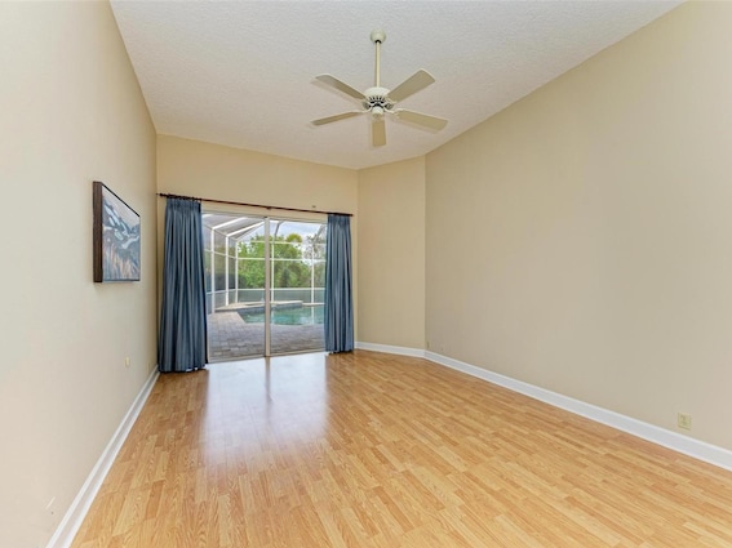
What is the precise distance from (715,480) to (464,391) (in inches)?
80.6

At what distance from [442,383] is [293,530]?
2.63 meters

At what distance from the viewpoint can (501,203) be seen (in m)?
3.96

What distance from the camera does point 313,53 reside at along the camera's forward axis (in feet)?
9.57

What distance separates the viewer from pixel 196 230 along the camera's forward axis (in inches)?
189

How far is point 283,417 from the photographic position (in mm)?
3153

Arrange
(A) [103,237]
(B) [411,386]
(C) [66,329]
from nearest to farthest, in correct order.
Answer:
1. (C) [66,329]
2. (A) [103,237]
3. (B) [411,386]

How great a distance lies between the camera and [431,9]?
2.41m

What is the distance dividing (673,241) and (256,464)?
3.47m

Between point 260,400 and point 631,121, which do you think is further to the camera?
point 260,400

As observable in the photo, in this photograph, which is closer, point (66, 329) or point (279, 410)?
point (66, 329)

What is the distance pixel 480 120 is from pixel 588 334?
111 inches

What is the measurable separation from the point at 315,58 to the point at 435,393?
3.53 m

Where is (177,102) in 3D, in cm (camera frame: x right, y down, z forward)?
(-207, -190, 381)

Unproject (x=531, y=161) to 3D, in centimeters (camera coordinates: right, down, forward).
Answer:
(182, -123, 357)

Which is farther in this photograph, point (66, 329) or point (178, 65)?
point (178, 65)

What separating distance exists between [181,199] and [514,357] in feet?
15.7

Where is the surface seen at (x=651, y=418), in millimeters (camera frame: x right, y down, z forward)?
(2271, 1149, 2539)

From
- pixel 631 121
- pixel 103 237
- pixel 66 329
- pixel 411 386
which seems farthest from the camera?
pixel 411 386

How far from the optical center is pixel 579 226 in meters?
3.09

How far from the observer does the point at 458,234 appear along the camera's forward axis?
4639 mm

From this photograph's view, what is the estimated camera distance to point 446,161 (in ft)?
16.0

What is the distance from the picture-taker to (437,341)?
5.05 metres
